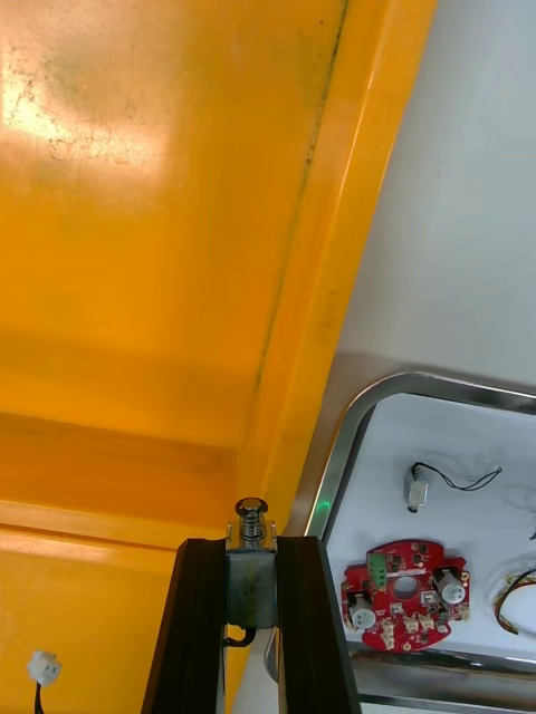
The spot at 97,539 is 66 mm above the table.
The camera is 241 mm above the table.
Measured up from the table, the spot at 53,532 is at 66 mm.
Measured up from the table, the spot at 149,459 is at 19 mm.
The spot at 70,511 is 67 mm above the table.
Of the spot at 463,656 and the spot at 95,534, the spot at 95,534 is higher.
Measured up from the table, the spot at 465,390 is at 30 mm.
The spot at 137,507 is 59 mm above the table.
